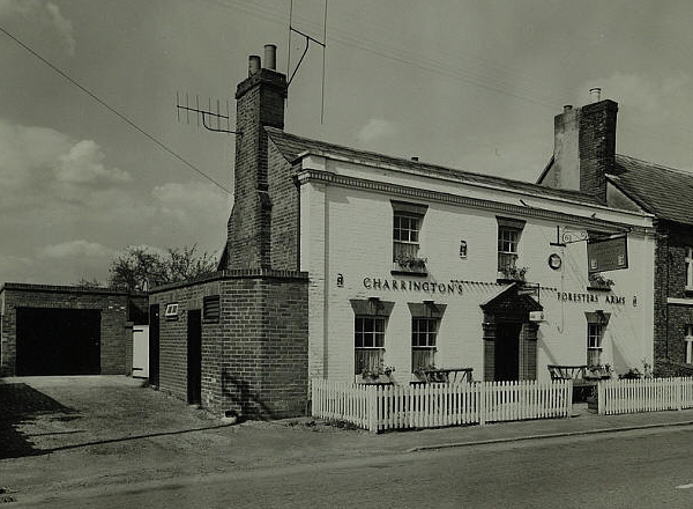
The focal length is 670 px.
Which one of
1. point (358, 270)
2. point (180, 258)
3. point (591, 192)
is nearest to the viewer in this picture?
point (358, 270)

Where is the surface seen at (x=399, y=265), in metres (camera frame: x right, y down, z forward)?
(1.32, 0.28, 16.83)

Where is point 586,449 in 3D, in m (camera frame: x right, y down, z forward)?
(4.32, 3.51, 12.07)

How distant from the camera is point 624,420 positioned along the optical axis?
16520 mm

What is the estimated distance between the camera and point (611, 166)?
24.5 m

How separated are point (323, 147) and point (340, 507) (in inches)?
506

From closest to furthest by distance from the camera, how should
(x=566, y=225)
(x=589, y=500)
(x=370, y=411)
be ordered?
(x=589, y=500)
(x=370, y=411)
(x=566, y=225)

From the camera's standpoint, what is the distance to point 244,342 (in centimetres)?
1470

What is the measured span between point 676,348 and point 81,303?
21158 mm

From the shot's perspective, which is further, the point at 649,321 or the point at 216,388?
the point at 649,321

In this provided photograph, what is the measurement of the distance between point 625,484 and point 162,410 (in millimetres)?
10623

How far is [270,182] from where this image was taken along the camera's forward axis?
17.4 metres

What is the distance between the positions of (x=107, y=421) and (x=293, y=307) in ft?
15.0

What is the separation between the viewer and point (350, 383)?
14391 mm

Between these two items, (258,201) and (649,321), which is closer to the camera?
(258,201)

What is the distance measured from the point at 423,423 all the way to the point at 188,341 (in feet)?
21.1

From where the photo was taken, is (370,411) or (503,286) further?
(503,286)

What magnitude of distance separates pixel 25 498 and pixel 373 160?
42.0 feet

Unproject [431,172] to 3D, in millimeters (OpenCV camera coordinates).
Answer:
(2363, -2266, 18700)

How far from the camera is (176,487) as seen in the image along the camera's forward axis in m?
8.74

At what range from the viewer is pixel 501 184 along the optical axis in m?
20.9

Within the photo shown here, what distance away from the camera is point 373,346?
54.0 feet

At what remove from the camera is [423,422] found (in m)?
14.4
